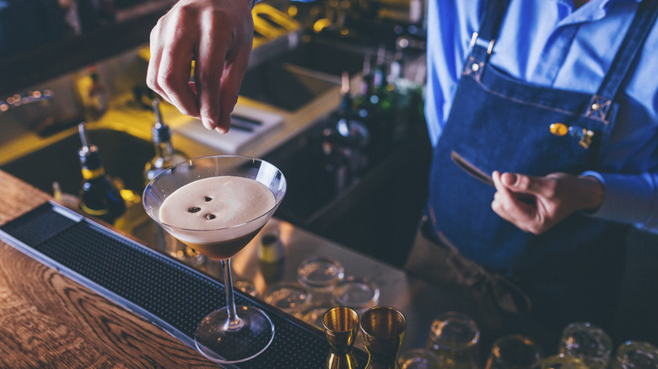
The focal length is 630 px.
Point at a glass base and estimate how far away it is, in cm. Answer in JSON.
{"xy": [235, 337], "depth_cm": 56.0}
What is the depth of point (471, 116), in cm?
88.1
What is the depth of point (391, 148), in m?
1.433
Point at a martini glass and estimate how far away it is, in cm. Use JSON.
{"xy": [222, 246], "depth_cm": 53.8}
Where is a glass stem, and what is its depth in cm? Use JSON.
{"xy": [230, 298], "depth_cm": 55.8}
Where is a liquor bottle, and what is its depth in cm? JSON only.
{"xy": [345, 141], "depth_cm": 129.5}
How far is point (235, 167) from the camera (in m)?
0.608
